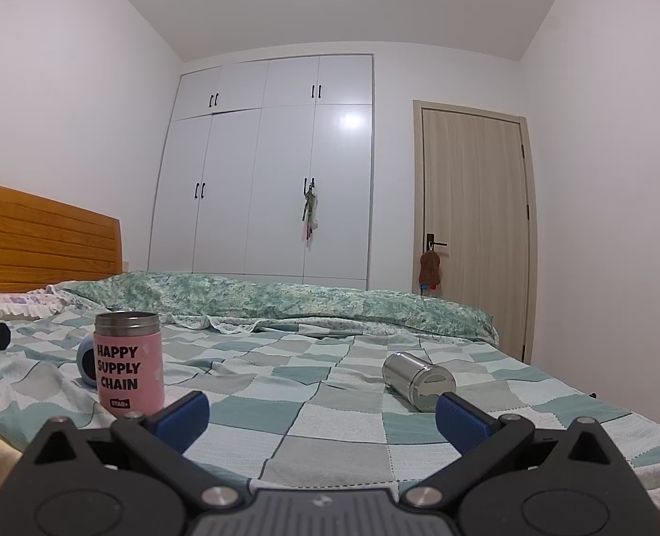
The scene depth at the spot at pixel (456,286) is 227 centimeters.
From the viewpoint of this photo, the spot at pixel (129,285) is 134 centimeters away.
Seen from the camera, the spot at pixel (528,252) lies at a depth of 224 centimeters.
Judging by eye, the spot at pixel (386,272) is 234 centimeters from the camera.
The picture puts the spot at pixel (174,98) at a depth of 273 centimeters.
